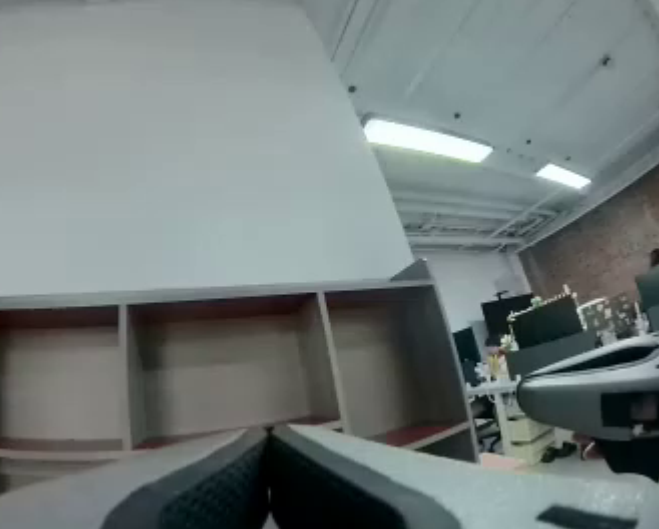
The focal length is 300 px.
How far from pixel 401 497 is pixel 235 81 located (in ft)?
3.641

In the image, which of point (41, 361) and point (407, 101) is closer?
point (41, 361)

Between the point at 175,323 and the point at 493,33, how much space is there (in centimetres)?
288.5

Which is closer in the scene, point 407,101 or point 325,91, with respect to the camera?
point 325,91

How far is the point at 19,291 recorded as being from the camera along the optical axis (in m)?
0.394

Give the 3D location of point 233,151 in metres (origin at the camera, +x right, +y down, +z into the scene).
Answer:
(-0.244, -0.303, 0.744)

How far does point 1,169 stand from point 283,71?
0.968 m

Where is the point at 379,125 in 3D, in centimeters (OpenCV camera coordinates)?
(35.7, -93.2, 197.9)

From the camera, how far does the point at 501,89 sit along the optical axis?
2.548m

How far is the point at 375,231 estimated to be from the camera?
31.76 inches

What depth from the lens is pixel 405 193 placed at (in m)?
3.834

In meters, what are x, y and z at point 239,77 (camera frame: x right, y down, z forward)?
(-0.280, -0.643, 0.905)

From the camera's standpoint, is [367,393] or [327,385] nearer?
[327,385]

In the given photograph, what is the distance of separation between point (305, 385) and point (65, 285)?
0.516 metres

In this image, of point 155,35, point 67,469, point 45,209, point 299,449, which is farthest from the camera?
point 155,35

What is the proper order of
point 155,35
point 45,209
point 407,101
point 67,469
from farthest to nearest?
1. point 407,101
2. point 155,35
3. point 45,209
4. point 67,469

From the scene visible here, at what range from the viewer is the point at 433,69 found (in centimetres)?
220.0

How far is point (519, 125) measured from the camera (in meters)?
3.076

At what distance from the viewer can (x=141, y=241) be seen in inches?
21.47

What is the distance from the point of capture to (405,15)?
172.2 centimetres

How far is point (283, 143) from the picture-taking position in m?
0.826

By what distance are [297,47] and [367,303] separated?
1.144 m

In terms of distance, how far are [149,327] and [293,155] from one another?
590mm
